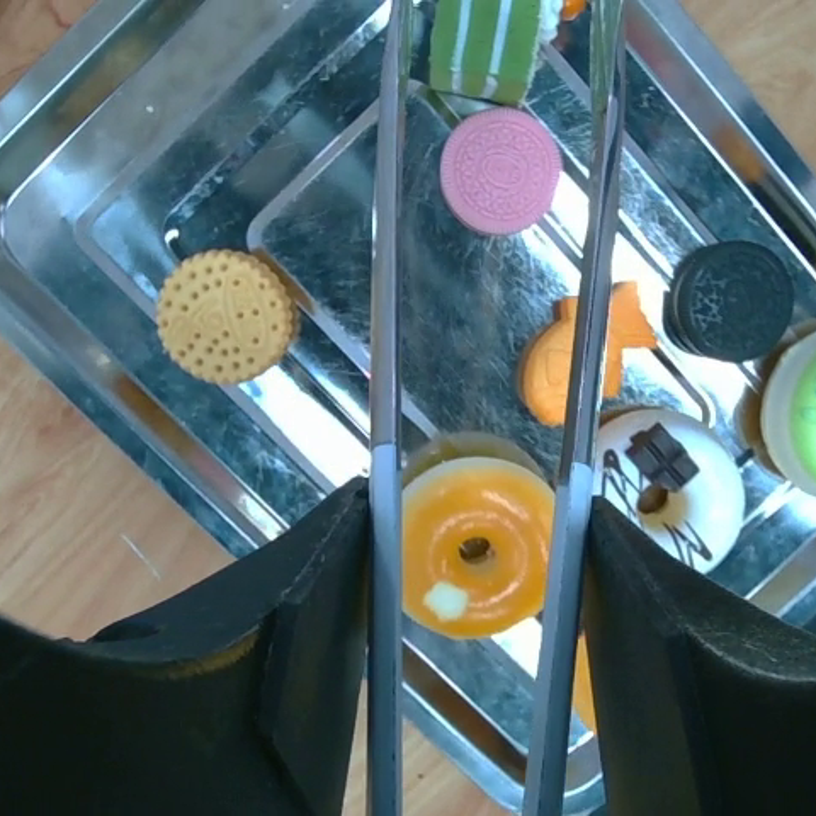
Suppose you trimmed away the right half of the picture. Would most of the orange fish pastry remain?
No.
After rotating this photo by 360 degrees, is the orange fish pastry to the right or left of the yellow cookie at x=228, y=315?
Right.
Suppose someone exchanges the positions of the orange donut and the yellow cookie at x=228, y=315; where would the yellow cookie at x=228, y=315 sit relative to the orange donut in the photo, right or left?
Right.
